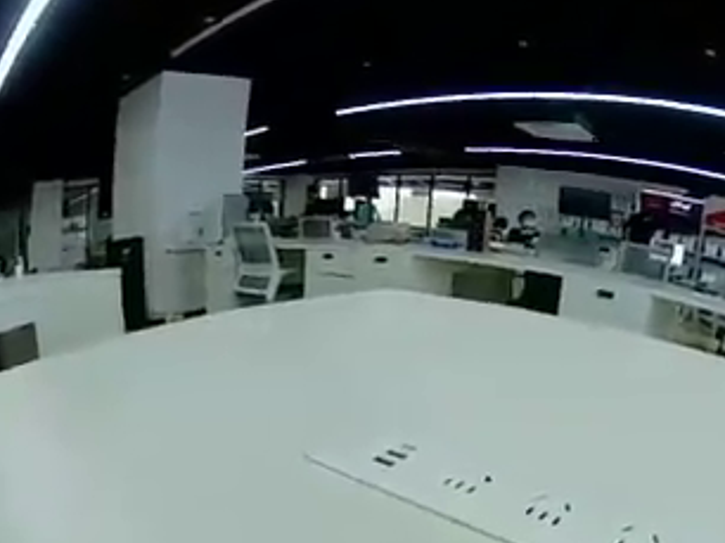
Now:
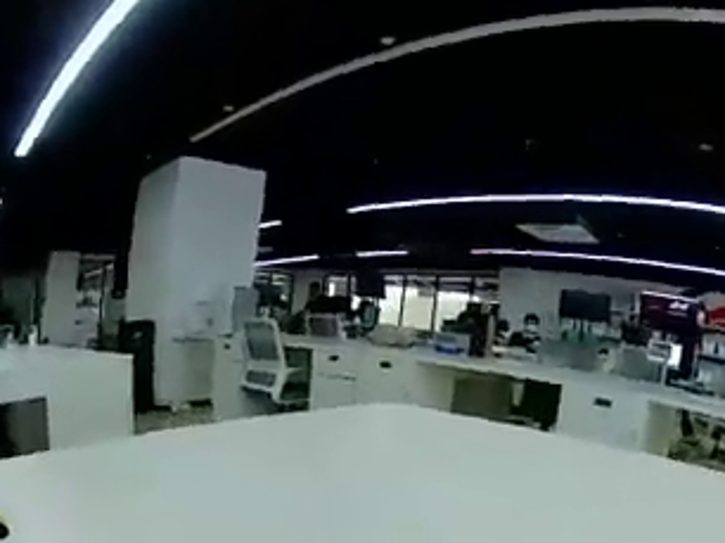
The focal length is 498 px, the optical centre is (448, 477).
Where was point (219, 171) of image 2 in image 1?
[202, 83]
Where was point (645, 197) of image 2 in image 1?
[646, 98]
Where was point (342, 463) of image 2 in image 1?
[334, 342]
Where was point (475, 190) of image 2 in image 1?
[469, 89]
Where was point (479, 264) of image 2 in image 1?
[475, 162]
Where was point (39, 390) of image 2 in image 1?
[26, 317]
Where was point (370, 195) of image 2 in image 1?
[359, 97]
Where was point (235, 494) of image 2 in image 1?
[221, 377]
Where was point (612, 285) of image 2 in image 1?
[612, 184]
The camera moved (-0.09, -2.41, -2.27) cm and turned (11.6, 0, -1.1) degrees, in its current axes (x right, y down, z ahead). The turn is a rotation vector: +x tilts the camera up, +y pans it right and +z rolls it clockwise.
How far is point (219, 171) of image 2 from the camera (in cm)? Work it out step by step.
Same point in image 1: (202, 83)
Lens distortion: too large to triangulate
Estimated depth ~ 393.7 cm
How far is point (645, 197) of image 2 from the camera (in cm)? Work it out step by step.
Same point in image 1: (646, 98)
Lens distortion: too large to triangulate
Estimated depth ~ 378.4 cm
